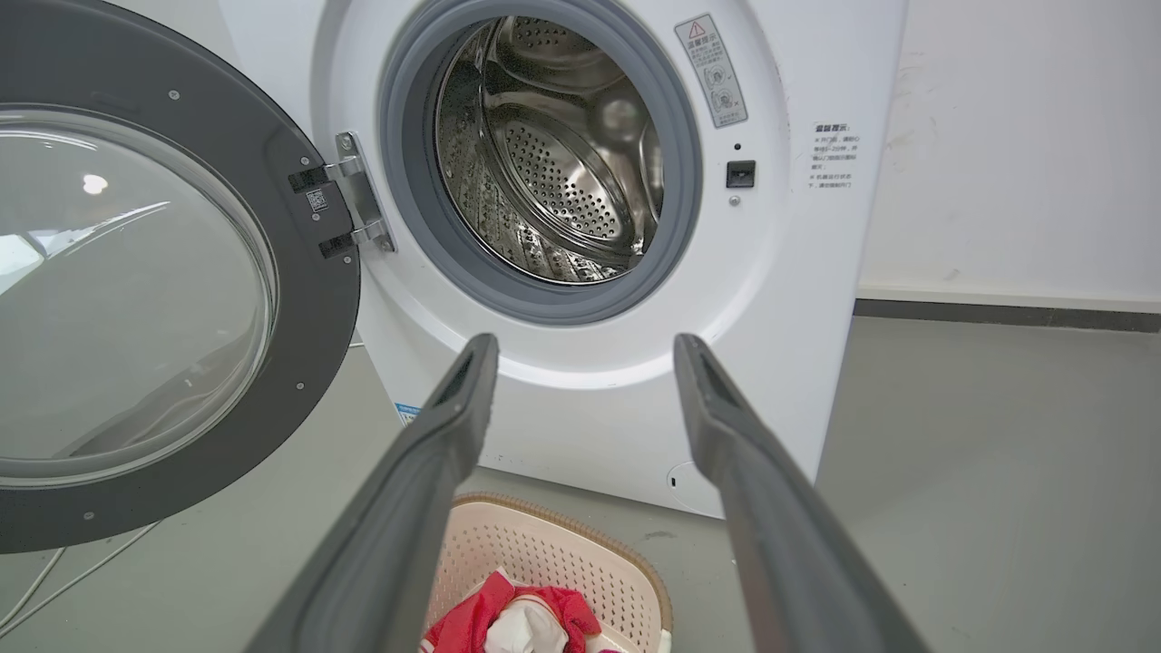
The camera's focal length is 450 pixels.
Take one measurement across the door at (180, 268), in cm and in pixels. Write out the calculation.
Physical span ≈ 45.0 cm
Edge pixels: (180, 34), (180, 511)
Apparent span = 511 - 34 = 477 px
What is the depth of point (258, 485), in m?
0.814
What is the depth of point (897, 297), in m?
0.914
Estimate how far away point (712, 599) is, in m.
0.550
